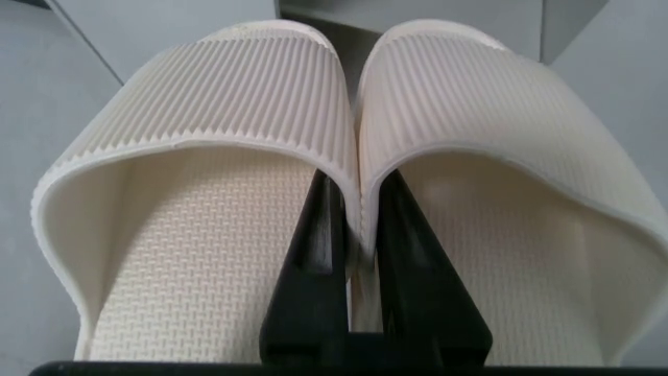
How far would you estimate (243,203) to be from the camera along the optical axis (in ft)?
0.452

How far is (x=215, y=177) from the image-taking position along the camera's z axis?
14.4cm

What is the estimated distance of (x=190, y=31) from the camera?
14.72 inches

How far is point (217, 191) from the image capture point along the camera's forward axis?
0.462ft

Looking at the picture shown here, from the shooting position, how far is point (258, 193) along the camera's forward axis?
14.0 centimetres

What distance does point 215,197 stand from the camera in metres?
0.139

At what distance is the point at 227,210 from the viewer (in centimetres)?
13.5

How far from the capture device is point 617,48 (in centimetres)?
27.0
